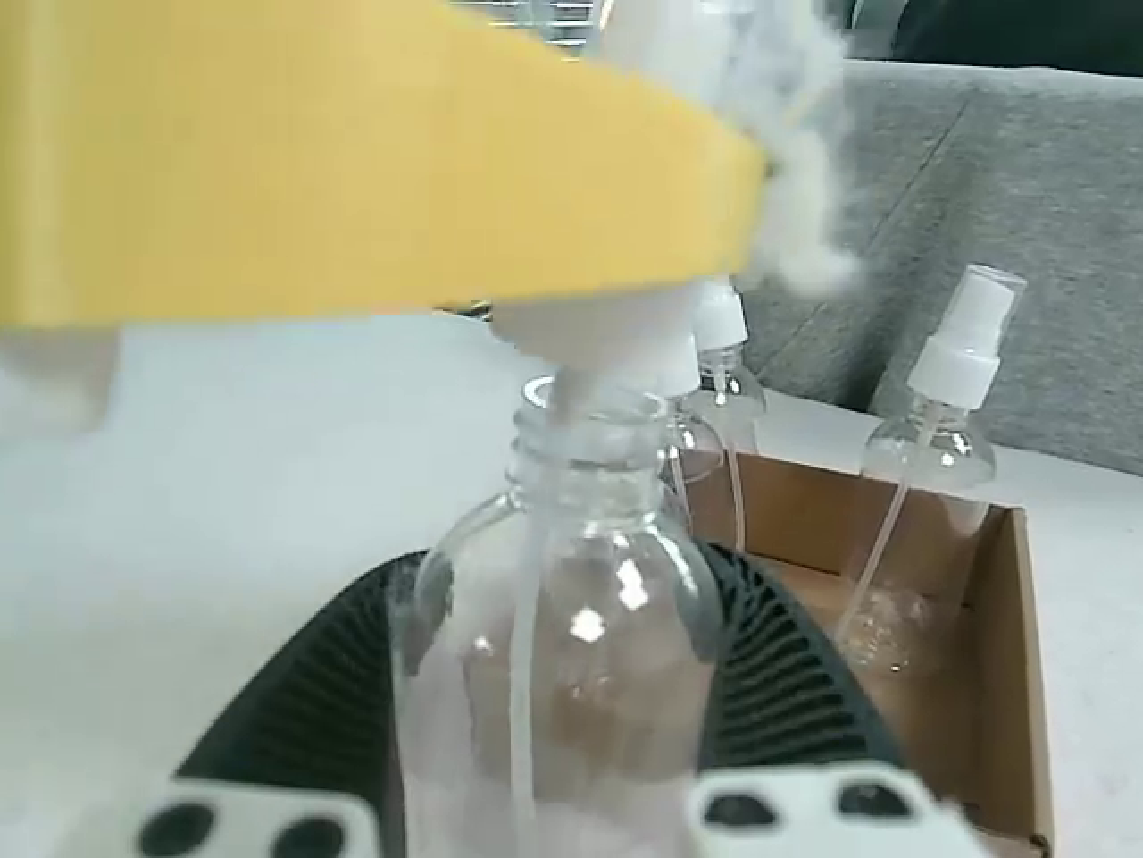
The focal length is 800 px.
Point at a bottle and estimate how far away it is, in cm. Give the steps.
Pixel: (577, 537)
Edges: (392, 621), (720, 613)
Size in pixels = √((720 − 392)² + (621 − 613)²) = 328 px
Physical size ≈ 4.5 cm
Distance from the camera = focal length × physical size / size in pixels = 800 × 4.5 / 328 = 11.0 cm
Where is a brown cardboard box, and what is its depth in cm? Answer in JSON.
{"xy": [967, 723], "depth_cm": 31.8}
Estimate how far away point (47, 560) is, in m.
0.402
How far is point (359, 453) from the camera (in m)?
0.511
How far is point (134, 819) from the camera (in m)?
0.070
